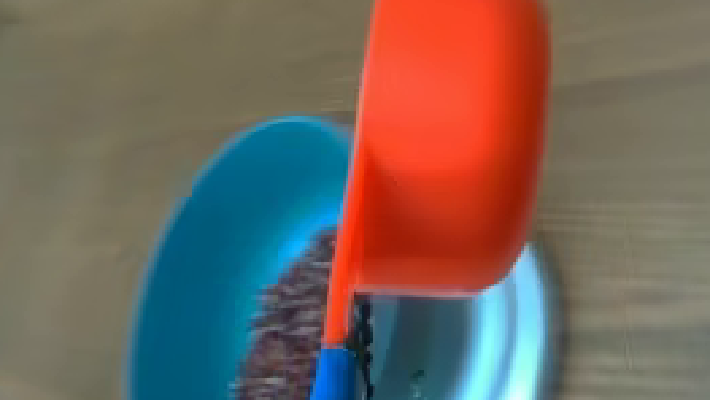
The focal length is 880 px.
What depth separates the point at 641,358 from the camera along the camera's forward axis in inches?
13.53

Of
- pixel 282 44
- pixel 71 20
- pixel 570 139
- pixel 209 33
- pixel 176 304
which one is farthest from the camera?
pixel 71 20

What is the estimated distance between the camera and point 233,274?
0.44 meters

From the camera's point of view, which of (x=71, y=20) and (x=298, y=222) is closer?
(x=298, y=222)

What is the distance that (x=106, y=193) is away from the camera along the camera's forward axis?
0.71m

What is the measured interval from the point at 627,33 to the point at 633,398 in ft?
0.53

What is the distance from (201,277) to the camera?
0.43 metres

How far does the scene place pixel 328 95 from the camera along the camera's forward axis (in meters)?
0.54

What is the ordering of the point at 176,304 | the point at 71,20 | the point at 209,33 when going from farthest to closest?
the point at 71,20 → the point at 209,33 → the point at 176,304

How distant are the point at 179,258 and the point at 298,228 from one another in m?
0.06

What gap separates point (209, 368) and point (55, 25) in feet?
2.01

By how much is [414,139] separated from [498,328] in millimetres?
254

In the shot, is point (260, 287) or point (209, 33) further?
point (209, 33)

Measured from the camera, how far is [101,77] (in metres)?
0.79

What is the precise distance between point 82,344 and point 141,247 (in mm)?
88

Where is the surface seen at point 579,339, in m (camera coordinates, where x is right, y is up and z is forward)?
(0.093, -0.057, 0.366)

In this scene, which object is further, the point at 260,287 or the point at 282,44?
the point at 282,44

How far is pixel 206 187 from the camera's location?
41.7cm

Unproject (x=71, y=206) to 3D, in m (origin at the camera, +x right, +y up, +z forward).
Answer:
(-0.242, -0.005, 0.749)

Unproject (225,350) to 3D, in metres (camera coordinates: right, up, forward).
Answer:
(-0.064, -0.074, 0.437)

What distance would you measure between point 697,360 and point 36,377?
0.53 m

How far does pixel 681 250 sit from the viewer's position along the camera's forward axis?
1.132 ft

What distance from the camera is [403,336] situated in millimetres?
323
